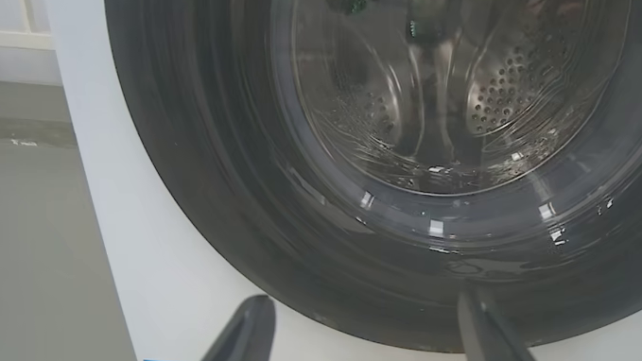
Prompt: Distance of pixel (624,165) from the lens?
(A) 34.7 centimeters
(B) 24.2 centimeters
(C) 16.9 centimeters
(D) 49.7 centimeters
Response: A

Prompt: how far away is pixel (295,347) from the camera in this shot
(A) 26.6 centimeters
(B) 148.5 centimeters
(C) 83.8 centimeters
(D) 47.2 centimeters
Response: D

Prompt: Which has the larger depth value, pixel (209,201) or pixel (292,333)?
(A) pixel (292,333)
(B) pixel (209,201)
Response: A

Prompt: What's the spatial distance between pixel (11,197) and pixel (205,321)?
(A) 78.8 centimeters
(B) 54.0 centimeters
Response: A

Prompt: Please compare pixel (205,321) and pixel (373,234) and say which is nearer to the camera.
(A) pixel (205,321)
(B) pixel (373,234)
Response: B

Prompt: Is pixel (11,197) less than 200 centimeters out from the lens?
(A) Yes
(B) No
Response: A

